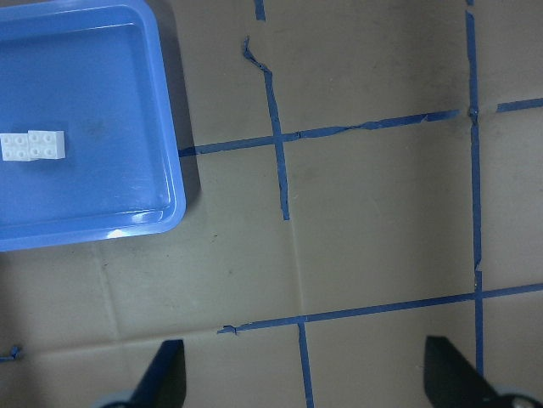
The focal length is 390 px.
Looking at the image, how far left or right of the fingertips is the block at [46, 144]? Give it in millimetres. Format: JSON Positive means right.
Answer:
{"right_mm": -276}
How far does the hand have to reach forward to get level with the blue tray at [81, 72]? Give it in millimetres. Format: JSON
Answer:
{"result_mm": 313}
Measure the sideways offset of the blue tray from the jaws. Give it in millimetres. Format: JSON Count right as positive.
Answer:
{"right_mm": -236}
